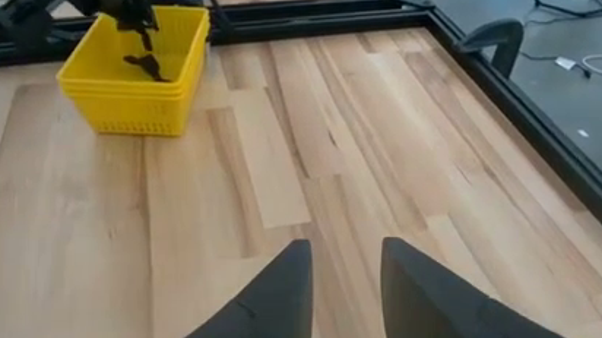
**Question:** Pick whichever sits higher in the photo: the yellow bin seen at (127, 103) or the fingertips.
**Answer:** the yellow bin seen at (127, 103)

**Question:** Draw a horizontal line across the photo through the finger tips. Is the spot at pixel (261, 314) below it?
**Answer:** yes

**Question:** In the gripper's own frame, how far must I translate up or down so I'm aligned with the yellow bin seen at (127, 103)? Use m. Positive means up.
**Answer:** -0.034

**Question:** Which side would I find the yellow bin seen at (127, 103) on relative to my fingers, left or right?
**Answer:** left

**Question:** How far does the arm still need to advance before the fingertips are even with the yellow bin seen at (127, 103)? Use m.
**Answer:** 0.336

